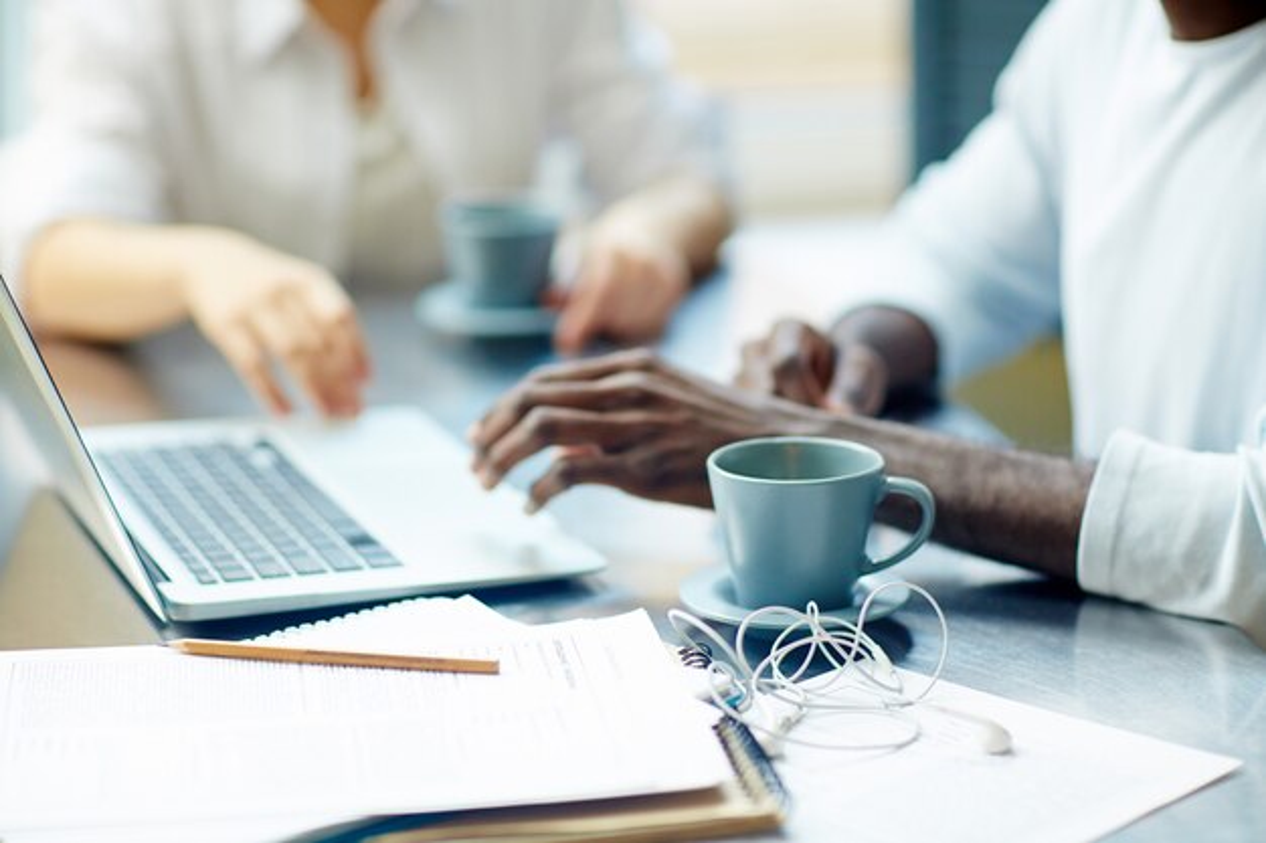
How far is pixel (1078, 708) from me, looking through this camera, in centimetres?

133

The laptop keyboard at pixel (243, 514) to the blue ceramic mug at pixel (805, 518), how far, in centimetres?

40

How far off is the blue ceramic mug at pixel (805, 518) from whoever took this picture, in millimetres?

1411

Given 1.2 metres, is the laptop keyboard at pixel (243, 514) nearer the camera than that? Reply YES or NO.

NO

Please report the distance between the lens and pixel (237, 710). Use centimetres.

128

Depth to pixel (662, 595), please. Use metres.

1.51

